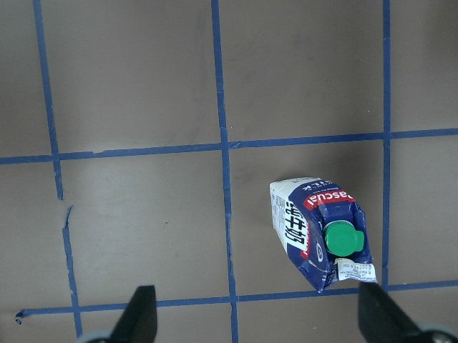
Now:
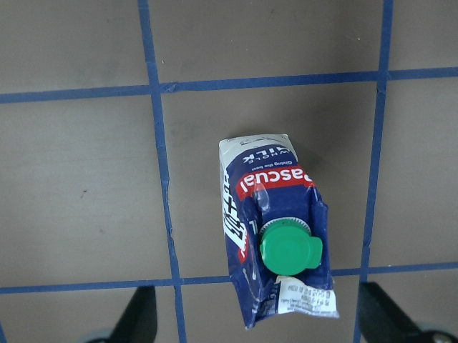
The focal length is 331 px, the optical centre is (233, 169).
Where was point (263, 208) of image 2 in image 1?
[324, 215]
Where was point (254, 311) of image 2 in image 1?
[324, 280]
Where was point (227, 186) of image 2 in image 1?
[289, 209]
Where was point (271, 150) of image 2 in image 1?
[321, 182]
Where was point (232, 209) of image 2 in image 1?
[294, 224]
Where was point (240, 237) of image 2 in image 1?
[302, 242]
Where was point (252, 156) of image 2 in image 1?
[309, 186]
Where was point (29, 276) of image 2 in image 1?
[113, 295]
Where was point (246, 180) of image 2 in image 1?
[311, 198]
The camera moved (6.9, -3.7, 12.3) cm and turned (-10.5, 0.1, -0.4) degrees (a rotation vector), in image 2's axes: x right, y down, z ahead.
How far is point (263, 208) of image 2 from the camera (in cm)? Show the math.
Same point in image 1: (324, 215)
Lens distortion: small
With the camera's turn undone = (324, 215) rotated by (10.5, -0.1, 0.4) degrees = (322, 155)
Parallax in x = 322 - 263 = 59 px
Pixels from centre = 322 - 233 = 89 px
Depth = (focal length * move right - pixels from centre * move ahead) / parallax = (331 * 6.9 - 89 * 12.3) / 59 = (2283.9 - 1094.7) / 59 = 1189.2 / 59 = 20.2 cm
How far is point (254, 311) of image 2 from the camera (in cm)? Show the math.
Same point in image 1: (324, 280)
Lens distortion: small
With the camera's turn undone = (324, 280) rotated by (10.5, -0.1, 0.4) degrees = (319, 216)
Parallax in y = 216 - 311 = -95 px
Pixels from centre = 216 - 169 = 47 px
Depth = (focal length * move down - pixels from centre * move ahead) / parallax = (331 * (-3.7) - 47 * 12.3) / (-95) = (-1224.7 - 578.1) / (-95) = -1802.8 / (-95) = 19.0 cm
